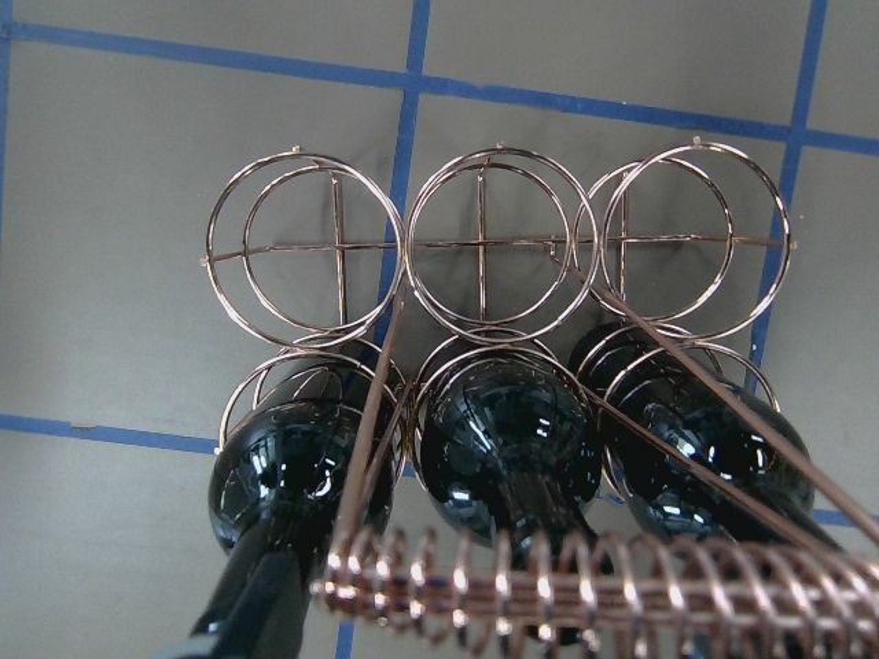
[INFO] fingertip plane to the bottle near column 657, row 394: 4.4 in
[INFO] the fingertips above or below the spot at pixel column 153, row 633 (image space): above
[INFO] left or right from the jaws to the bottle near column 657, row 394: right
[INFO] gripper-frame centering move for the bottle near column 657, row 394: right: 3.1 in, up: 0.8 in
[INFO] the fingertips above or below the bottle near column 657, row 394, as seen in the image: below
